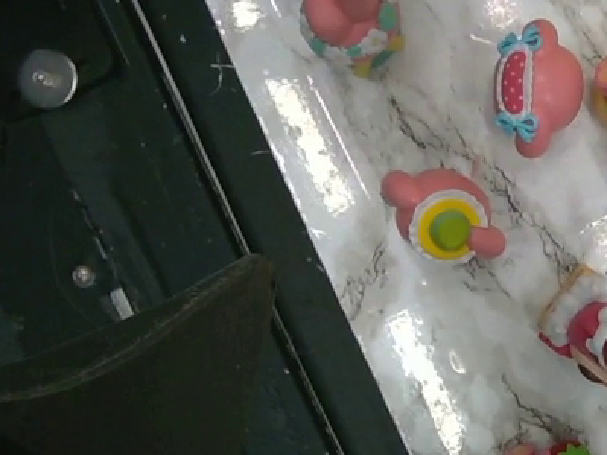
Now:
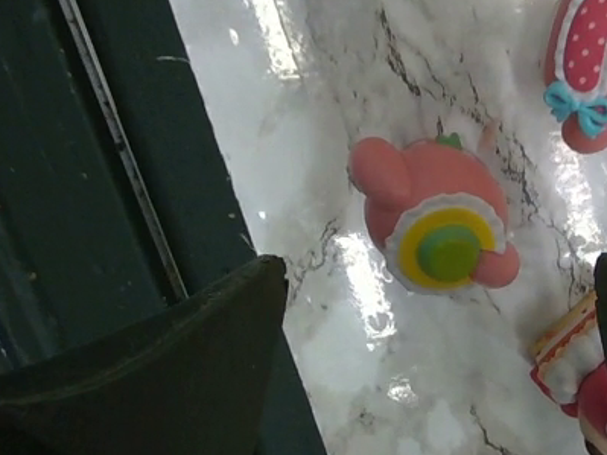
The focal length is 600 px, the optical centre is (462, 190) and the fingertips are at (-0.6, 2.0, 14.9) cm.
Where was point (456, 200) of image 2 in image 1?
[449, 194]
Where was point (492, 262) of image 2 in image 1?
[481, 235]
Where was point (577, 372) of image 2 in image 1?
[565, 318]
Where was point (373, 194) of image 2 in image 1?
[397, 204]
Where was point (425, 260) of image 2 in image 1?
[435, 237]
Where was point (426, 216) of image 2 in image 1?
[431, 206]
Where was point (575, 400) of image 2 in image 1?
[568, 341]
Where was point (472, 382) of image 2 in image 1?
[499, 356]
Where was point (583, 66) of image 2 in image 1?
[513, 98]
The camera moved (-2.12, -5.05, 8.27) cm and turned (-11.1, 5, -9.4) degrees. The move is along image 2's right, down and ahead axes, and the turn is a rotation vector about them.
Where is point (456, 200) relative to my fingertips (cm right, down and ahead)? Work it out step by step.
Same point in image 1: (449, 194)
Lens distortion: small
Without the rotation = (449, 194) rotated by (11.1, -5, 9.4) degrees = (405, 70)
Parallax in y = 70 − 200 = -130 px
Pixels from centre = 70 − 190 = -120 px
Depth = (focal length × move down − pixels from centre × move ahead) ÷ parallax = (600 × (-5.05) − (-120) × 8.27) ÷ (-130) = (-3030 − (-992.4)) ÷ (-130) = -2037.6 ÷ (-130) = 15.7 cm
Right of the camera = (x − centre x) × depth ÷ focal length = (456 − 462) × 15.7 ÷ 600 = -0.2 cm
Down from the camera = (y − centre y) × depth ÷ focal length = (200 − 190) × 15.7 ÷ 600 = 0.3 cm
From the fingertips = (right, down, depth) − fingertips = (-0.2, 0.3, 15.7) − (-0.6, 2.0, 14.9) = (0.4, -1.7, 0.8) cm
Is that point where the fingertips would close? no
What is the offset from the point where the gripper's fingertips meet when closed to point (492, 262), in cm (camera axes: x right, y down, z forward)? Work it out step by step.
Same point in image 1: (481, 235)
Lens distortion: small
Without the rotation = (481, 235) rotated by (11.1, -5, 9.4) degrees = (431, 117)
Parallax in y = 117 − 262 = -145 px
Pixels from centre = 117 − 190 = -73 px
Depth = (focal length × move down − pixels from centre × move ahead) ÷ parallax = (600 × (-5.05) − (-73) × 8.27) ÷ (-145) = (-3030 − (-603.71)) ÷ (-145) = -2426.29 ÷ (-145) = 16.7 cm
Right of the camera = (x − centre x) × depth ÷ focal length = (492 − 462) × 16.7 ÷ 600 = 0.8 cm
Down from the camera = (y − centre y) × depth ÷ focal length = (262 − 190) × 16.7 ÷ 600 = 2.0 cm
From the fingertips = (right, down, depth) − fingertips = (0.8, 2.0, 16.7) − (-0.6, 2.0, 14.9) = (1.4, 0.0, 1.8) cm
Is that point where the fingertips would close? maybe
